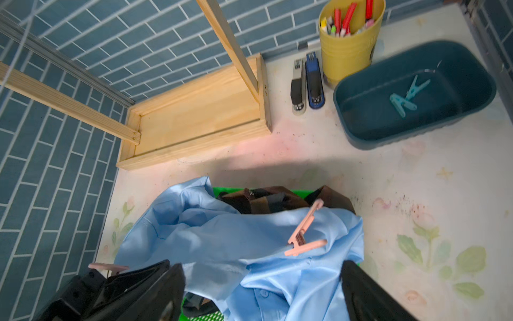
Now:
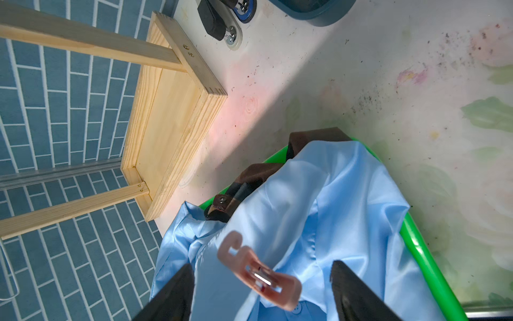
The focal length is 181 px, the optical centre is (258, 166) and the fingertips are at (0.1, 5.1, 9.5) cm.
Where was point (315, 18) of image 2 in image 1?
[353, 140]
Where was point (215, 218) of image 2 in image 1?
[231, 202]
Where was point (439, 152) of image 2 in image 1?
[378, 251]
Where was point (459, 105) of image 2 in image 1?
[396, 232]
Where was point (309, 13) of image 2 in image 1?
[352, 135]
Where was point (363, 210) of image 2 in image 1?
[347, 251]
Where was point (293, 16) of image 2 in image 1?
[344, 129]
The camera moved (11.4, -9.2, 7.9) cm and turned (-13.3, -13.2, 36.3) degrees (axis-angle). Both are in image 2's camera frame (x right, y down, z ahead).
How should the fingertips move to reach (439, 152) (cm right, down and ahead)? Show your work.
Match in image 1: (378, 251)
Lens distortion: small, but non-square pixels can throw off triangulation
Depth by eye ~ 21.1 cm
Right of the camera = (x - centre x) * depth / focal length = (439 - 258) * 21.1 / 181 = 21.1 cm
Down from the camera = (y - centre y) * depth / focal length = (152 - 166) * 21.1 / 181 = -1.6 cm
From the fingertips = (right, down, depth) - fingertips = (21.1, -1.6, 21.1) - (0.1, 5.1, 9.5) = (21.0, -6.7, 11.6) cm
Would closing now pinch that exact spot? no
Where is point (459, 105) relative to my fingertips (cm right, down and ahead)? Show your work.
Match in image 1: (396, 232)
Lens distortion: small, but non-square pixels can throw off triangulation
Depth by eye ~ 19.5 cm
Right of the camera ~ 21.7 cm
Down from the camera ~ -6.2 cm
From the fingertips = (right, down, depth) - fingertips = (21.7, -6.2, 19.5) - (0.1, 5.1, 9.5) = (21.6, -11.3, 10.0) cm
Would closing now pinch that exact spot? no
